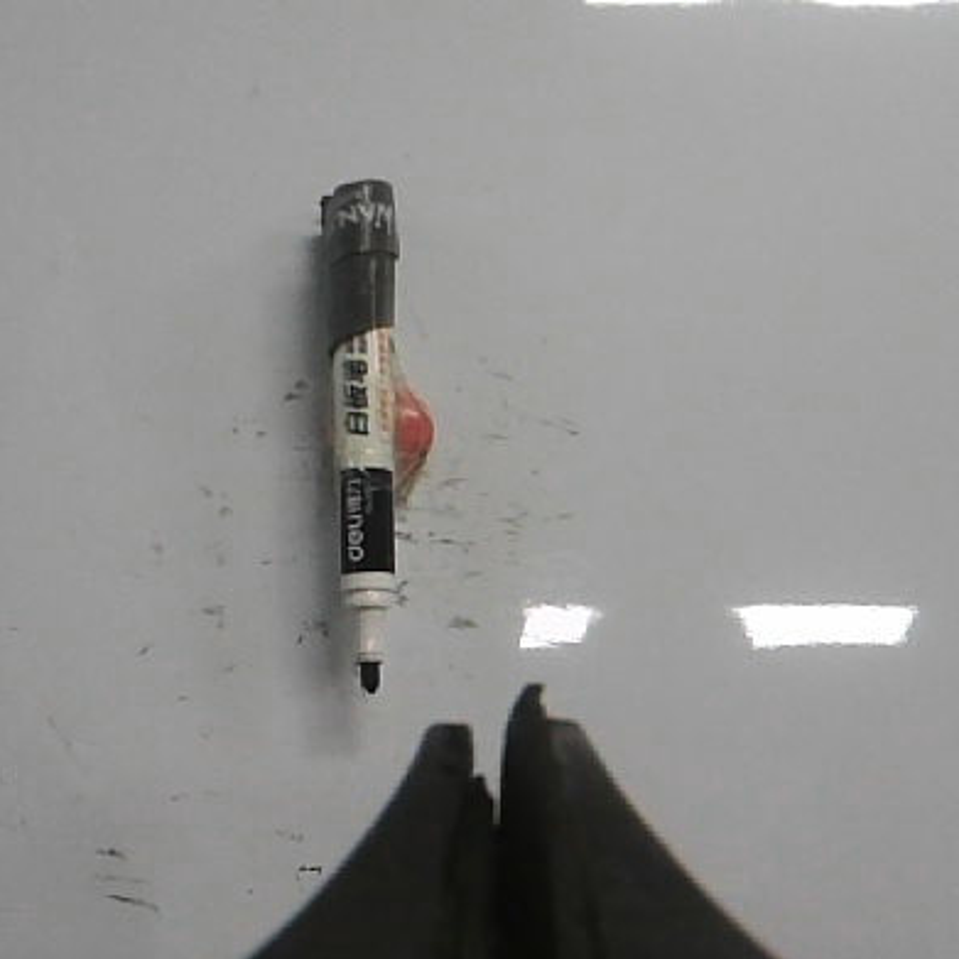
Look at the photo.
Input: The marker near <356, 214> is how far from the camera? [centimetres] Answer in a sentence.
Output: From where the picture was taken, the marker near <356, 214> is about 32.2 cm away.
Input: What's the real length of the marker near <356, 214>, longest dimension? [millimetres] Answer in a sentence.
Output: From one end to the other, the marker near <356, 214> is roughly 130 mm.
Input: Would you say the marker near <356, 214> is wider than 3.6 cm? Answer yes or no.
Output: No.
